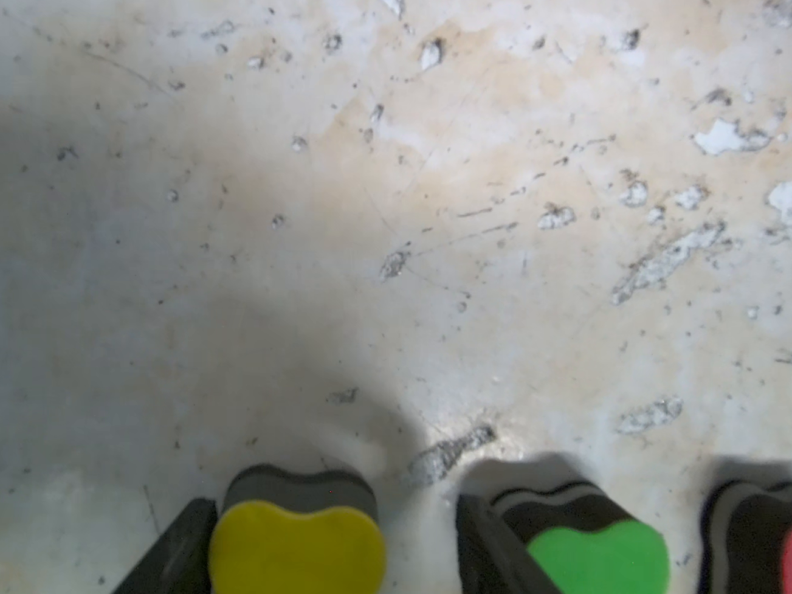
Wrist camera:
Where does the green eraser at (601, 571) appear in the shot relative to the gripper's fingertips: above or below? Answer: below
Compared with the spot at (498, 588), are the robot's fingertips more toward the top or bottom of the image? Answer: top
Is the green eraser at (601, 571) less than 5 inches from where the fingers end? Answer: yes
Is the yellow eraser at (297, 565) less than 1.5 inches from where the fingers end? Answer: yes
